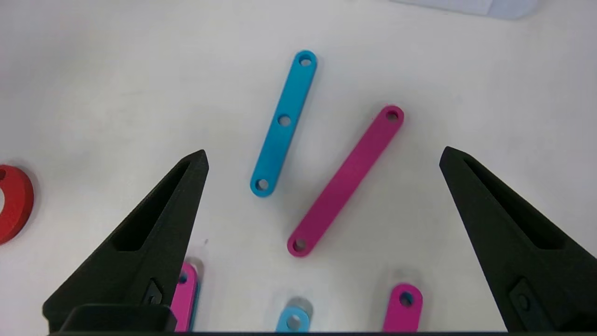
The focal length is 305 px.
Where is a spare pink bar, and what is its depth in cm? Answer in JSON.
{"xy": [346, 179], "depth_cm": 20.9}
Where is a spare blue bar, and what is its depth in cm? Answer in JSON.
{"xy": [283, 122], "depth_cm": 23.0}
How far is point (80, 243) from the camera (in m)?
0.234
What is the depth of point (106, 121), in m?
0.253
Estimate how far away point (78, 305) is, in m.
0.064
